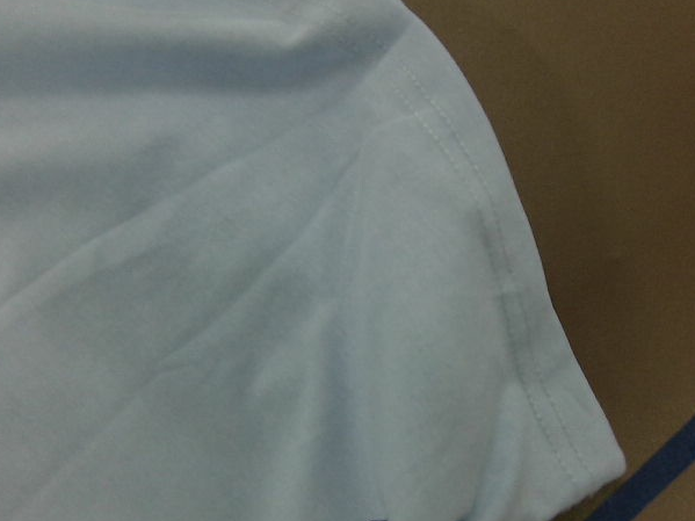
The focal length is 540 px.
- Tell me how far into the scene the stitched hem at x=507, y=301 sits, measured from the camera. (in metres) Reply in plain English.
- From the lens, the stitched hem at x=507, y=301 is about 0.182 metres away.
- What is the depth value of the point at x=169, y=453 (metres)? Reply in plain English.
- Judging by eye, the point at x=169, y=453 is 0.187 metres from the camera.
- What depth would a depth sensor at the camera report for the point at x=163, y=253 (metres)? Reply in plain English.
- Looking through the camera, the point at x=163, y=253 is about 0.188 metres away.
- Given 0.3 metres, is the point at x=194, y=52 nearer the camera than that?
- Yes.
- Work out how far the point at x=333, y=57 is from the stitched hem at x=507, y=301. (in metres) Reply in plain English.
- In the real scene, the point at x=333, y=57 and the stitched hem at x=507, y=301 are separated by 0.106 metres, point to point.
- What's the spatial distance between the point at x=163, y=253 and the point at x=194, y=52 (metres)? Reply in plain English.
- Measured point to point, the point at x=163, y=253 and the point at x=194, y=52 are 0.072 metres apart.
